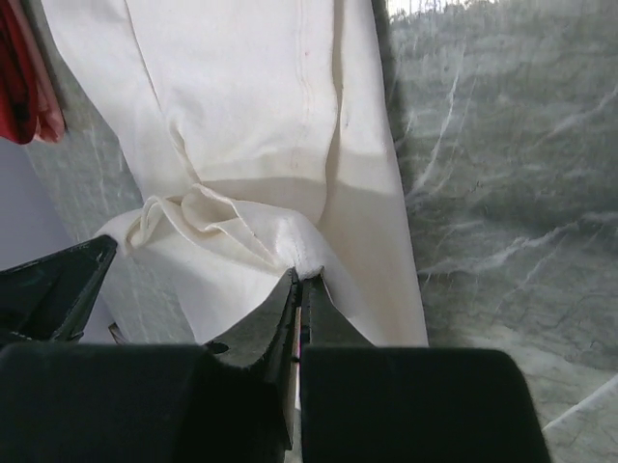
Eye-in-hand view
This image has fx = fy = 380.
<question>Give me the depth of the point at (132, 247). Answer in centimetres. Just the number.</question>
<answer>27.2</answer>
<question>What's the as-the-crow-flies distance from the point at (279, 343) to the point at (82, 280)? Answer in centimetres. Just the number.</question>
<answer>24.3</answer>
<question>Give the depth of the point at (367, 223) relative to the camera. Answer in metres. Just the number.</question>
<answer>0.182</answer>
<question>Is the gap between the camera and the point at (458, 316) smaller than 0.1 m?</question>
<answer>No.</answer>
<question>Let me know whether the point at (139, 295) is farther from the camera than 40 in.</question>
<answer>No.</answer>
